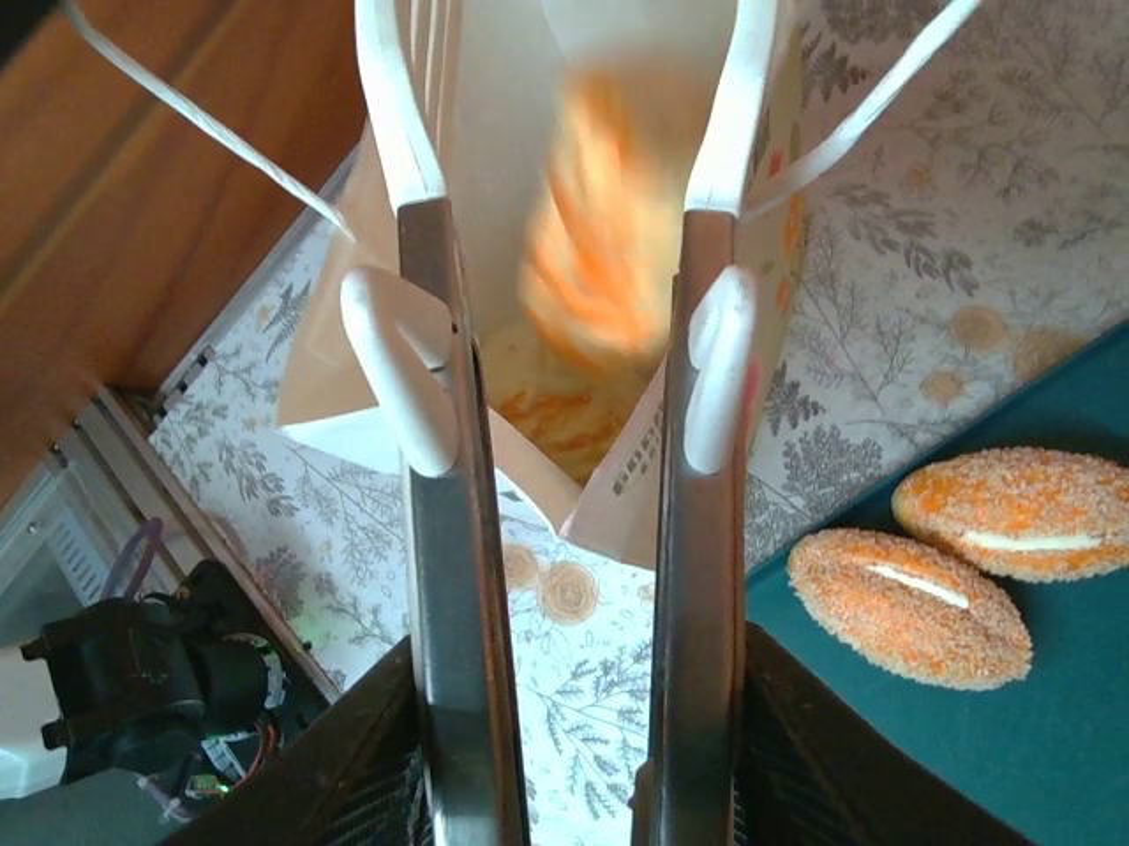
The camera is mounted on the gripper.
### To centre the crumb-coated roll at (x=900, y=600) in the next shot, should the wrist yaw right or left?
A) left
B) right
B)

### If the crumb-coated roll were nudged away from the picture's centre line, which way would it travel, right or left?
A) left
B) right
B)

### In a horizontally flipped print of this photo, which half, left or right, should you tell a friend to check for the part of the teal tray at (x=1036, y=748)?
A) right
B) left
B)

### Say someone nudges the teal tray at (x=1036, y=748) straight toward the middle of the picture. Would it slide right or left?
A) left
B) right
A)

